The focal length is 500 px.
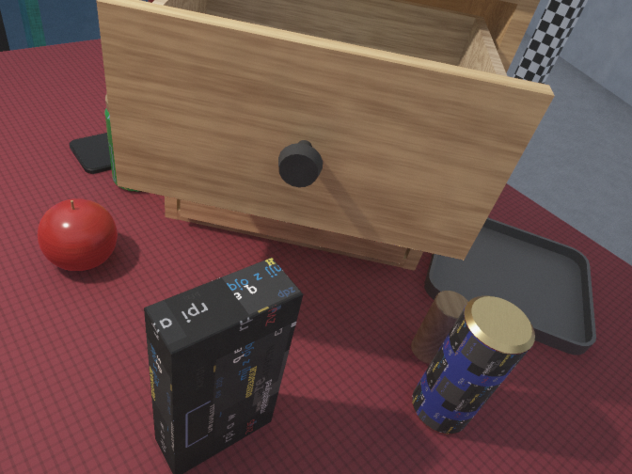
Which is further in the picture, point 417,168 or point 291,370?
point 291,370

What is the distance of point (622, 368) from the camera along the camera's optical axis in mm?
544

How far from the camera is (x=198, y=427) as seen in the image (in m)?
0.343

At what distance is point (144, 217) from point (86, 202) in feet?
0.322

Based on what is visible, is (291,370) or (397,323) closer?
(291,370)

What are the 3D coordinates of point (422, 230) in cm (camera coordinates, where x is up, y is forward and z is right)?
(0.4, 35.4, 7.5)

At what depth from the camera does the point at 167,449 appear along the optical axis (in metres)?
0.361

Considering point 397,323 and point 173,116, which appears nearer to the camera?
point 173,116

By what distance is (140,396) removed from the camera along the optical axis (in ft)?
1.371

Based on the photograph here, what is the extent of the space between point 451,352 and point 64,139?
0.565 m

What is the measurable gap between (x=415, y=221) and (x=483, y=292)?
0.277 meters

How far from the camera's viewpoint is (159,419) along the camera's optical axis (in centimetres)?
35.2

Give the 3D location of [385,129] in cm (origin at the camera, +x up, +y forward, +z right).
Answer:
(6.5, 30.5, 4.2)

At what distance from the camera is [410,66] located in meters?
0.278

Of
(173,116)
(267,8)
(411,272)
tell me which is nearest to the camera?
(173,116)

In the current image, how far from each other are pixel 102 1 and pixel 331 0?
0.760 ft

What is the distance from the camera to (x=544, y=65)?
1643mm

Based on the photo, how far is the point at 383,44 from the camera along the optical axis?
1.525ft

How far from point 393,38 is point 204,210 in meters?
0.266

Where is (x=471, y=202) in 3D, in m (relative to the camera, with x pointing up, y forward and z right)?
(0.023, 0.333, 0.102)

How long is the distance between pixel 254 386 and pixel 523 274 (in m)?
0.403

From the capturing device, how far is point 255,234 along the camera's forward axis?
1.924ft

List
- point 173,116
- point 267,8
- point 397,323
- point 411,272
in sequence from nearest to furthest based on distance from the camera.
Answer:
point 173,116, point 267,8, point 397,323, point 411,272
